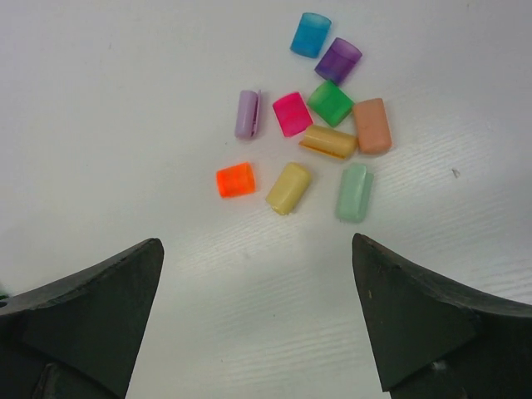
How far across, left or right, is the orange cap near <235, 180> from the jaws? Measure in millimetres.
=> left by 22
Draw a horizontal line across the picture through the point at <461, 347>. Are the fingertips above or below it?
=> above
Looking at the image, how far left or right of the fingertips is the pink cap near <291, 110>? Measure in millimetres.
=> right by 26
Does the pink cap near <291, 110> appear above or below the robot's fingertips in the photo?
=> above
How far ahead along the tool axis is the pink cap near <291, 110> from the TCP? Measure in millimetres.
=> 153
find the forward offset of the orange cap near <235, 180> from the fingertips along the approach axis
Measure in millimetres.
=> 116
